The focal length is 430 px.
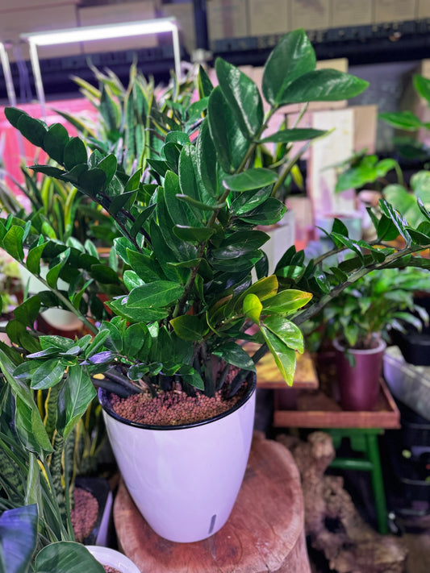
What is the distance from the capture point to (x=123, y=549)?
57cm

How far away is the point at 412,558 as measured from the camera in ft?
3.70

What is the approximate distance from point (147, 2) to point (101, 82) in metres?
1.44

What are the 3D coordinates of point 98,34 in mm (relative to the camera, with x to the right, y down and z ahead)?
(-305, -664, 1134)

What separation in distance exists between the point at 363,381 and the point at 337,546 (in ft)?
1.46

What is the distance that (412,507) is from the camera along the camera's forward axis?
1226 millimetres

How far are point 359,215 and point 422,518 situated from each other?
3.20 feet

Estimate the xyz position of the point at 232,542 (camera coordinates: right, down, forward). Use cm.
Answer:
(2, 33, 56)

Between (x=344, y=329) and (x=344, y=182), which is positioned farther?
(x=344, y=182)

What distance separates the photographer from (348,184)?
163 centimetres

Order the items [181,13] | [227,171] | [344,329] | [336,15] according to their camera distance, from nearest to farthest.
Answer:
[227,171] → [344,329] → [336,15] → [181,13]

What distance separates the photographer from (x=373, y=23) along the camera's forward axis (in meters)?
1.97

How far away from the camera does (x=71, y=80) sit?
2.24 meters

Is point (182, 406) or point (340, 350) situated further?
point (340, 350)

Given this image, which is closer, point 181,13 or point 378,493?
point 378,493

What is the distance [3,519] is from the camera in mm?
255

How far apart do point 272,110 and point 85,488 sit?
635 millimetres

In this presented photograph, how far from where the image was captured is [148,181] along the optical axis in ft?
1.73

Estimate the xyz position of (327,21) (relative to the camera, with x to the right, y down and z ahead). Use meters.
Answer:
(0.53, -1.25, 2.03)

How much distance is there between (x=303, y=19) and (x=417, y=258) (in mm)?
2063

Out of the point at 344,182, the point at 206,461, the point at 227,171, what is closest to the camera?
the point at 227,171

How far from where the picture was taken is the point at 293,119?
1.75 m

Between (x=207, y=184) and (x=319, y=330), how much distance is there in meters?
0.93
